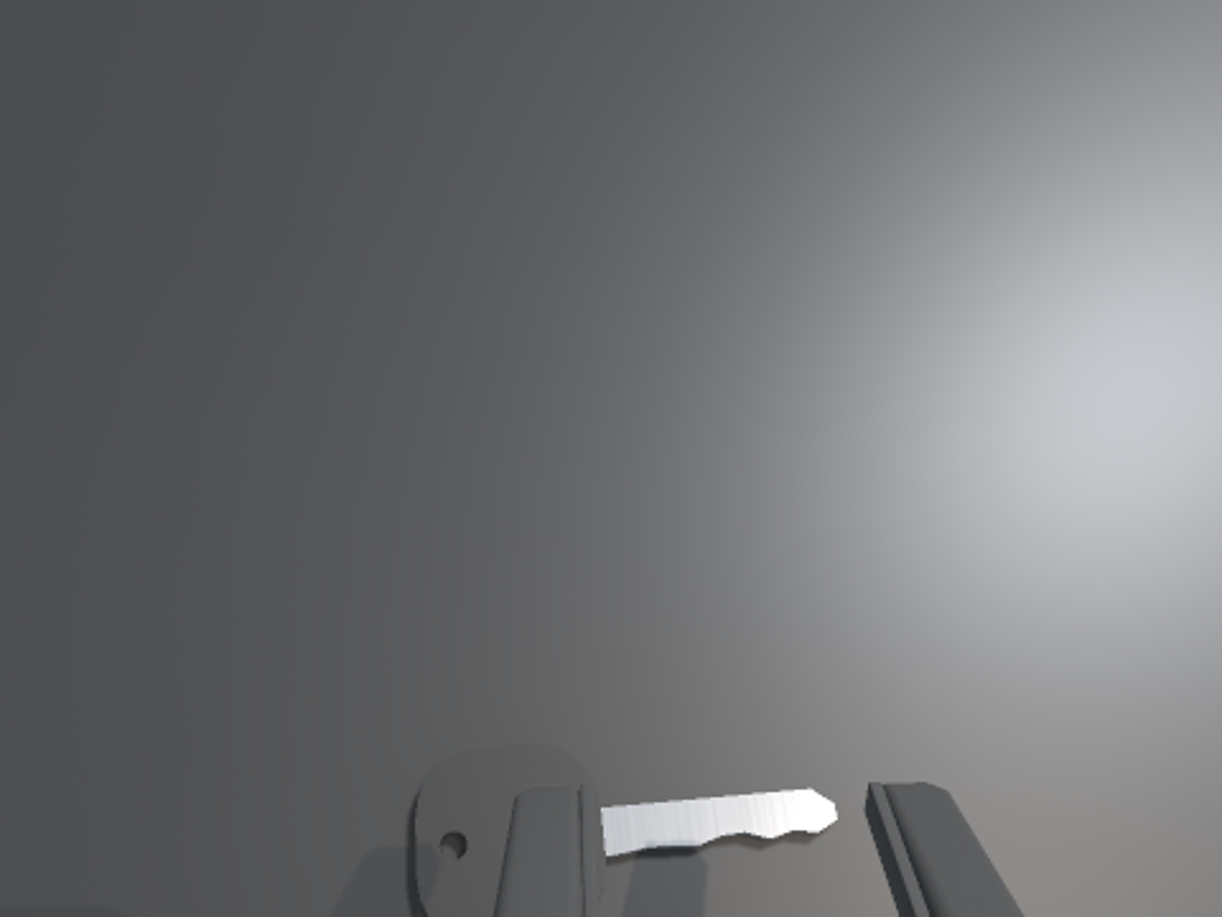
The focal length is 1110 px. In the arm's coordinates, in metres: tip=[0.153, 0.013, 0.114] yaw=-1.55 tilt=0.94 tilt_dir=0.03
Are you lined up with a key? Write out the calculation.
Key: pixel (500, 773)
Spot straight below the gripper: (689, 856)
Offset right in the picture ≈ -0.028 m
Offset up in the picture ≈ 0.012 m
Picture right, in the arm's axes = (cos(yaw), sin(yaw)) = (cos(-1.55), sin(-1.55)) = (0.021, -1.000)
Picture up, in the arm's axes = (-sin(yaw), cos(yaw)) = (1.000, 0.021)
Move = offset right * picture right + offset up * picture up = -0.028 * (0.021, -1.000) + 0.012 * (1.000, 0.021) = (0.011, 0.028) m
Goal = tip + move = (0.153, 0.013) + (0.011, 0.028) = (0.164, 0.041) m
Distance to move = sqrt(0.011^2 + 0.028^2) = 0.030 m
Lined up (within 0.02 m)? 0.030 >= 0.02, so no
